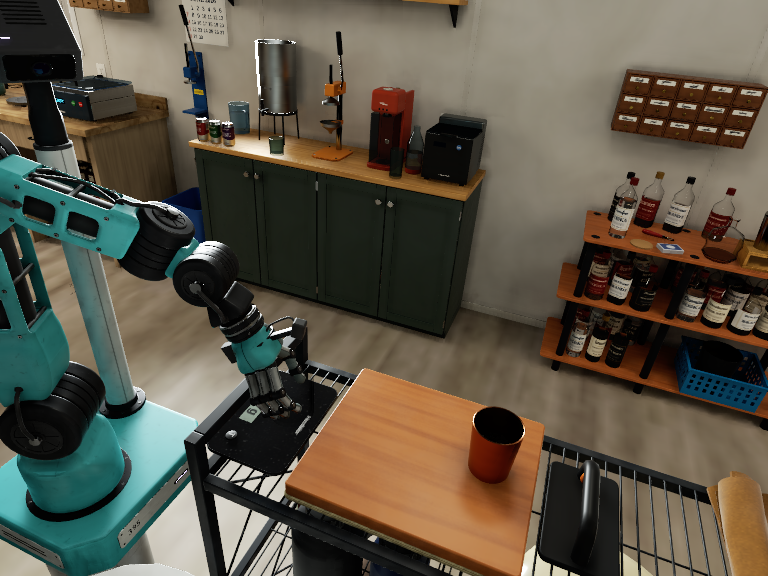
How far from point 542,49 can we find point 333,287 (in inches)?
63.73

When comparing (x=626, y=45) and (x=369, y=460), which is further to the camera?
(x=626, y=45)

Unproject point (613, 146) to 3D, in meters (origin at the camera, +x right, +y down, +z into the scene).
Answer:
(1.108, -0.683, 2.430)

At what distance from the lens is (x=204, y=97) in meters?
3.148

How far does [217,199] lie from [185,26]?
1.051m

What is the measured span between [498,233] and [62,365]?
241.0cm

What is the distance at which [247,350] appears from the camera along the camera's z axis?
707 mm

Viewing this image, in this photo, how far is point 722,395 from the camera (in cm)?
236.6

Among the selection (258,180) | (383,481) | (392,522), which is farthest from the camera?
(258,180)

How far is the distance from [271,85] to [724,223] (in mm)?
2324

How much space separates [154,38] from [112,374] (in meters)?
2.858

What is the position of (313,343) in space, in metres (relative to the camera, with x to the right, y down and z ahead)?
(-0.384, 0.302, 2.740)

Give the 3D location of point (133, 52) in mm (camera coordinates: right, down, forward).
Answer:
(-1593, -1498, 3203)

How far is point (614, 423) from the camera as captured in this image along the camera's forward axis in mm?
2369

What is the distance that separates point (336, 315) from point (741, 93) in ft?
7.184

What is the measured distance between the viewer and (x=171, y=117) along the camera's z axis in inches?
130.90

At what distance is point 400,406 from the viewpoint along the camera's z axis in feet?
2.733

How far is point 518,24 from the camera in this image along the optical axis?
7.691ft

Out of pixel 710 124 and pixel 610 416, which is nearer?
pixel 710 124

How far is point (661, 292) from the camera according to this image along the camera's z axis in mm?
2541

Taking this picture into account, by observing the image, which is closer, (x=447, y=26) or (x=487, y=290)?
(x=447, y=26)

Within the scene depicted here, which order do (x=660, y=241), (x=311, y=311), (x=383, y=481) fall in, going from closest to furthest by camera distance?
(x=383, y=481), (x=660, y=241), (x=311, y=311)

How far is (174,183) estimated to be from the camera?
355.8 cm
